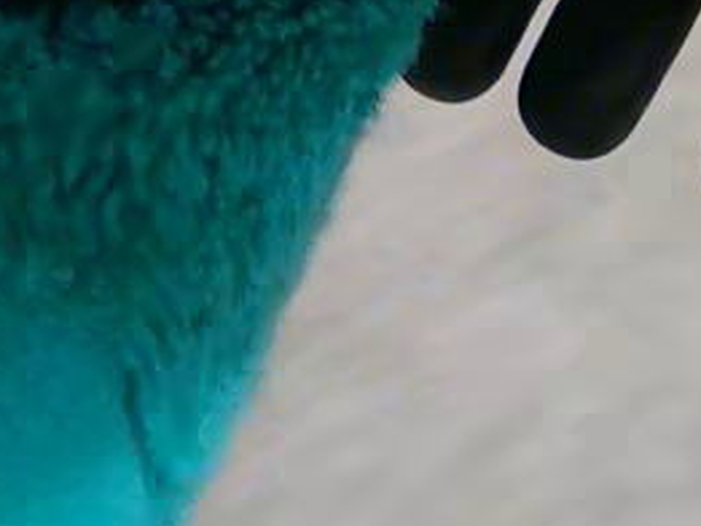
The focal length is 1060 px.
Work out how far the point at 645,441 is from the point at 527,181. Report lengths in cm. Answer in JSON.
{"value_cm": 14.4}
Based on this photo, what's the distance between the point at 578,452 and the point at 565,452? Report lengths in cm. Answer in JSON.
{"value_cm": 0.7}
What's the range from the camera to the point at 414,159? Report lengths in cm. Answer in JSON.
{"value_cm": 51.5}
